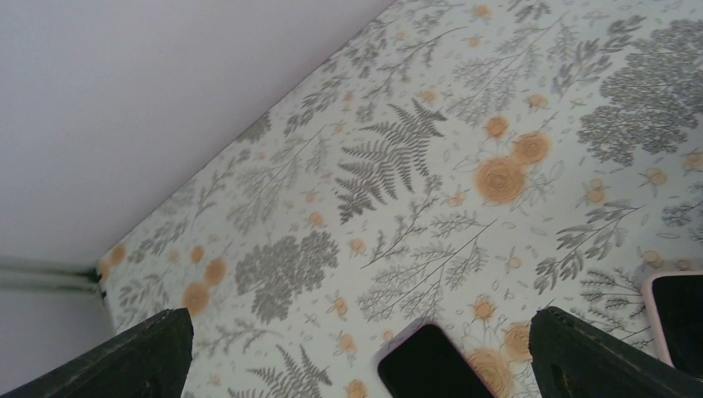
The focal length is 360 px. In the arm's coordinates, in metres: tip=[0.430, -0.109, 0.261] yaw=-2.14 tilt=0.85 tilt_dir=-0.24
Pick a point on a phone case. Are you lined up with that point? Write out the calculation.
Phone case: pixel (647, 293)
Going straight down, the gripper lands at: (459, 328)
Error right in the picture ≈ 0.143 m
Error up in the picture ≈ 0.024 m
Picture right, in the arm's axes = (cos(yaw), sin(yaw)) = (cos(-2.14), sin(-2.14)) = (-0.539, -0.842)
Picture up, in the arm's axes = (-sin(yaw), cos(yaw)) = (0.842, -0.539)
Move = error right · picture right + error up · picture up = 0.143 · (-0.539, -0.842) + 0.024 · (0.842, -0.539) = (-0.057, -0.133) m
Target = tip + move = (0.430, -0.109) + (-0.057, -0.133) = (0.373, -0.242) m
Distance to move = √((-0.057)² + (-0.133)²) = 0.145 m
Lined up (within 0.02 m)? 0.145 ≥ 0.02, so no
